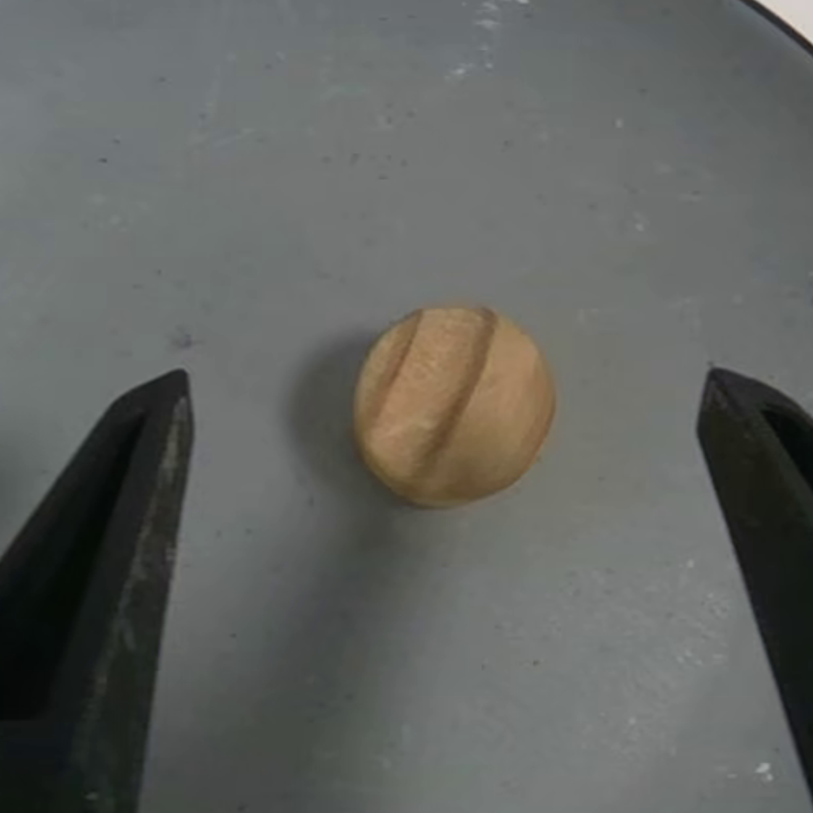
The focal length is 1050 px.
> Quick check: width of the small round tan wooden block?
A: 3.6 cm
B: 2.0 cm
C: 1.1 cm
A
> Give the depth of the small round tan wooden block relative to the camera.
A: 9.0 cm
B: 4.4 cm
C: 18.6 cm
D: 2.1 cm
C
